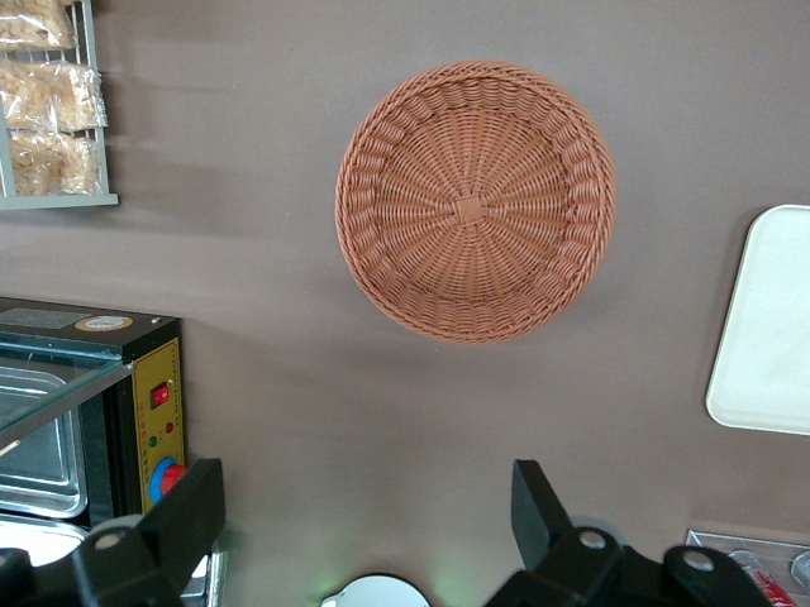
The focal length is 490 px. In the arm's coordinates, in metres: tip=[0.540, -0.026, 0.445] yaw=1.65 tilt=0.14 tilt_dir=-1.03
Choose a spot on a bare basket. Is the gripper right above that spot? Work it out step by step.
Bare basket: pixel (475, 204)
Going straight down, the gripper lands at: (441, 271)
Gap right in the image ≈ 0.037 m
Gap up in the image ≈ 0.077 m
Image right, in the arm's axes = (cos(yaw), sin(yaw)) = (cos(1.65), sin(1.65)) = (-0.079, 0.997)
Image up, in the arm's axes = (-sin(yaw), cos(yaw)) = (-0.997, -0.079)
Move = gap right × image right + gap up × image up = 0.037 × (-0.079, 0.997) + 0.077 × (-0.997, -0.079) = (-0.080, 0.031) m
New position = tip + move = (0.540, -0.026) + (-0.080, 0.031) = (0.460, 0.005) m
Distance to move = √((-0.080)² + 0.031²) = 0.086 m
Lined up (within 0.02 m)? 0.086 ≥ 0.02, so no
